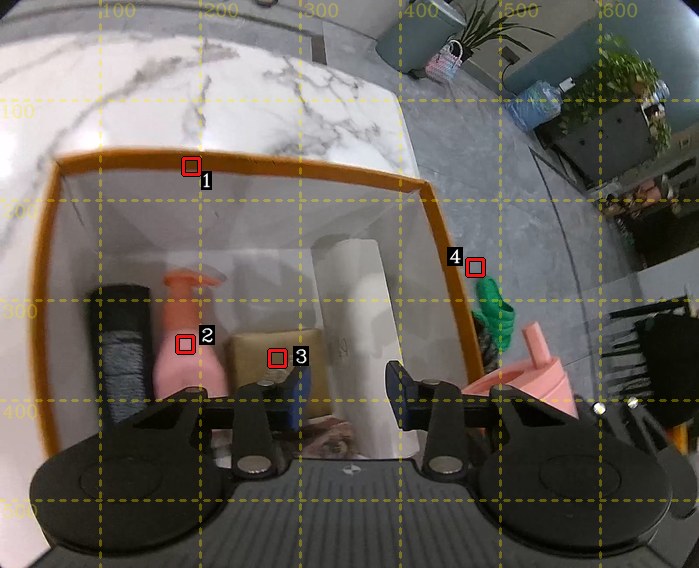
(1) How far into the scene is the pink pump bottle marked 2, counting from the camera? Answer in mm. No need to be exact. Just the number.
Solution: 169
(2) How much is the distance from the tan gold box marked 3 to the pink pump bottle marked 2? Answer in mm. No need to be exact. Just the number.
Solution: 56
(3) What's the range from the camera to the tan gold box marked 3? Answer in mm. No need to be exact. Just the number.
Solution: 189
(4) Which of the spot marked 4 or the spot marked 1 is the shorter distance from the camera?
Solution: spot marked 1
